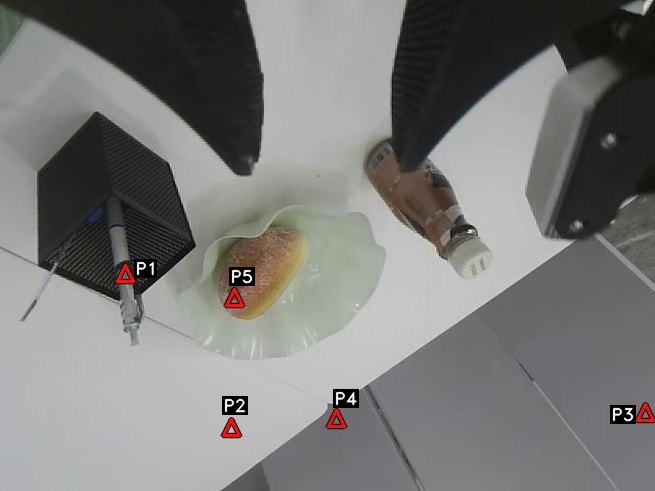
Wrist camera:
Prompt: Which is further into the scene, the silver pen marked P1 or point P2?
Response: Probably point P2.

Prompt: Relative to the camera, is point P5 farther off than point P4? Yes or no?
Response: No

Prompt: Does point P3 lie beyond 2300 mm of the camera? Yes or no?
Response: No

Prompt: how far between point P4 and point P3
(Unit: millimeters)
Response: approx 769 mm

